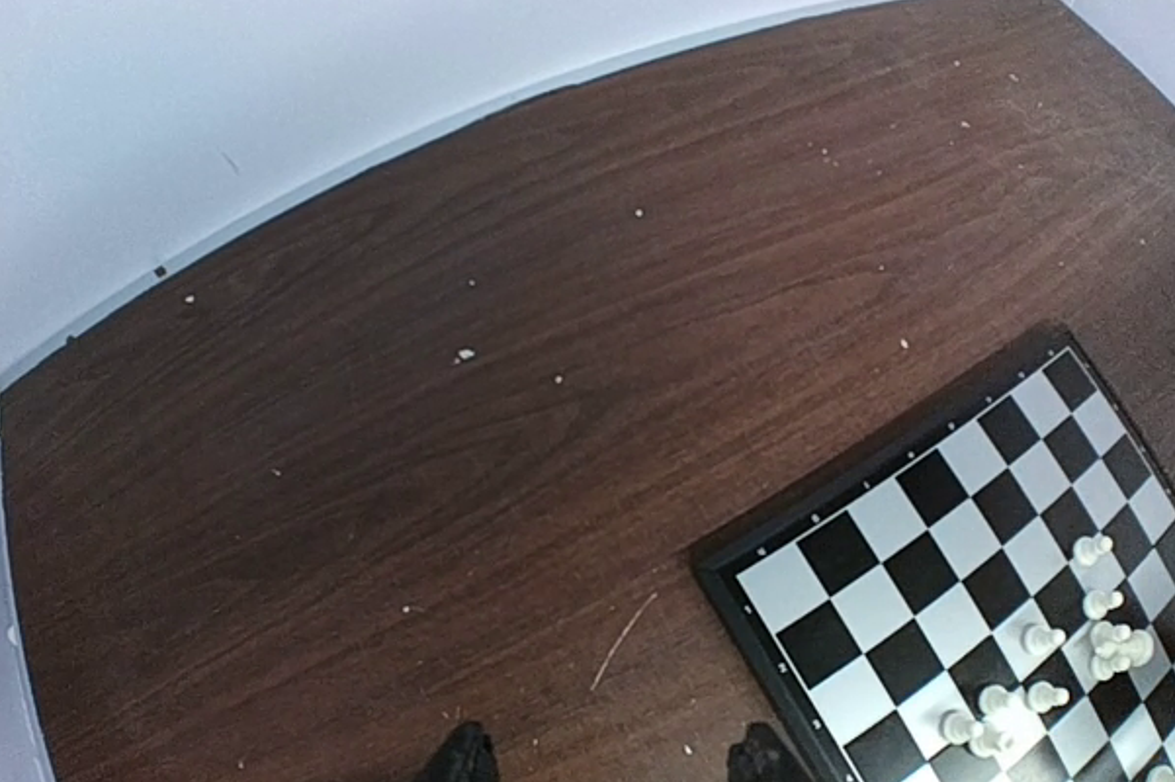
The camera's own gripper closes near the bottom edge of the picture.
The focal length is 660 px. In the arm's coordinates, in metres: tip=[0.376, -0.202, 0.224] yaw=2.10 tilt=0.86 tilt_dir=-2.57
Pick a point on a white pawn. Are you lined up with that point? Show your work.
White pawn: at (1043, 640)
Where the gripper would land if it went straight down: (629, 718)
Offset right in the picture: about 0.209 m
Offset up in the picture: about 0.020 m
Picture right, in the arm's axes = (cos(yaw), sin(yaw)) = (cos(2.10), sin(2.10)) = (-0.505, 0.863)
Picture up, in the arm's axes = (-sin(yaw), cos(yaw)) = (-0.863, -0.505)
Move = offset right * picture right + offset up * picture up = 0.209 * (-0.505, 0.863) + 0.020 * (-0.863, -0.505) = (-0.123, 0.170) m
Target = tip + move = (0.376, -0.202) + (-0.123, 0.170) = (0.253, -0.032) m
Distance to move = sqrt((-0.123)^2 + 0.170^2) = 0.210 m
Lined up (within 0.02 m)? 0.210 >= 0.02, so no
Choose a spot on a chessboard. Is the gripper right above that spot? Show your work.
Chessboard: at (882, 599)
Where the gripper would land if it went straight down: (629, 718)
Offset right in the picture: about 0.121 m
Offset up in the picture: about 0.051 m
Picture right, in the arm's axes = (cos(yaw), sin(yaw)) = (cos(2.10), sin(2.10)) = (-0.505, 0.863)
Picture up, in the arm's axes = (-sin(yaw), cos(yaw)) = (-0.863, -0.505)
Move = offset right * picture right + offset up * picture up = 0.121 * (-0.505, 0.863) + 0.051 * (-0.863, -0.505) = (-0.105, 0.079) m
Target = tip + move = (0.376, -0.202) + (-0.105, 0.079) = (0.271, -0.123) m
Distance to move = sqrt((-0.105)^2 + 0.079^2) = 0.131 m
Lined up (within 0.02 m)? 0.131 >= 0.02, so no
